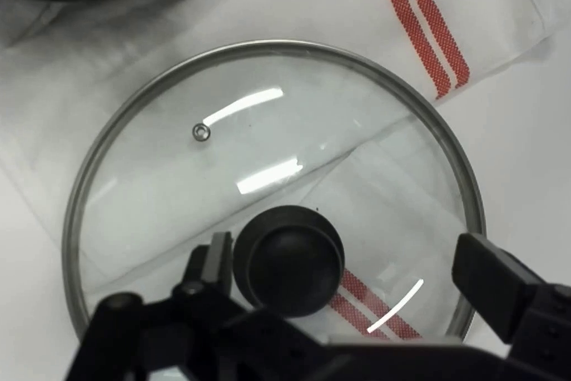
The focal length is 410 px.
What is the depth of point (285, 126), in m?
0.25
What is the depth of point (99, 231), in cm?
24.8
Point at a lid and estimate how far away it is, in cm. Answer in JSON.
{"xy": [277, 124], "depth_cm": 25.3}
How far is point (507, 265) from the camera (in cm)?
13.2
